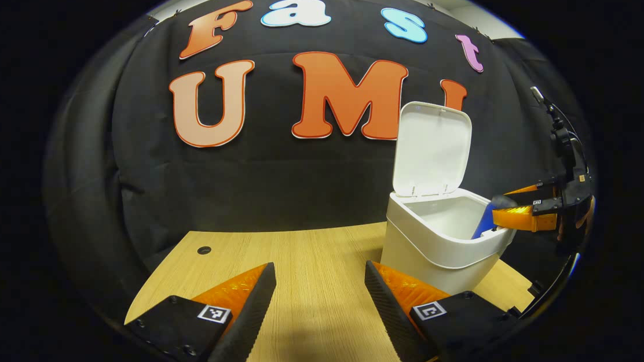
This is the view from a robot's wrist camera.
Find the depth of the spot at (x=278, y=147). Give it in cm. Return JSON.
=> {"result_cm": 51.2}
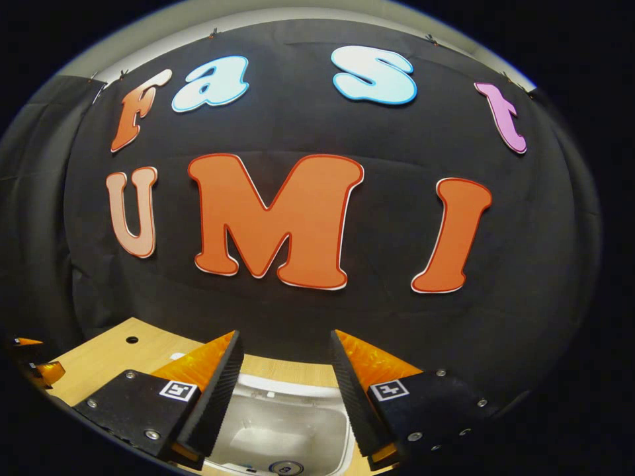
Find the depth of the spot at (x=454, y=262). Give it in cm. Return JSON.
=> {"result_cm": 41.4}
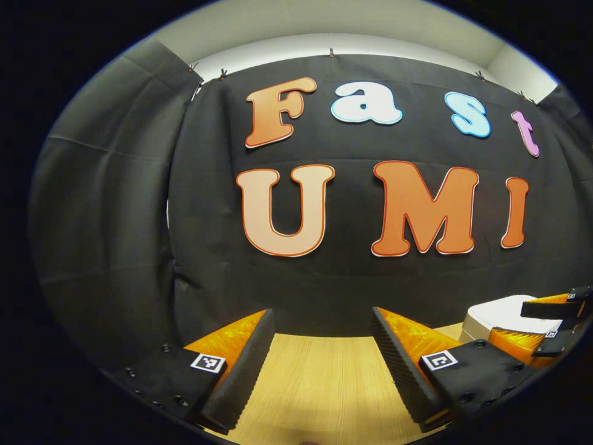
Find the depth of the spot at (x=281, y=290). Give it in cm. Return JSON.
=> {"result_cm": 56.1}
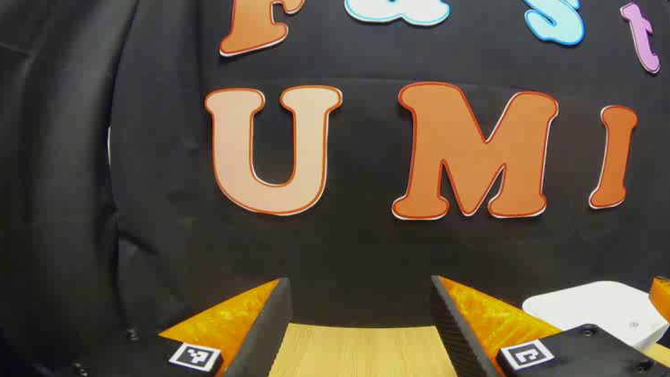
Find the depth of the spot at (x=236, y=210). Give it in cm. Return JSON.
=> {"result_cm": 60.6}
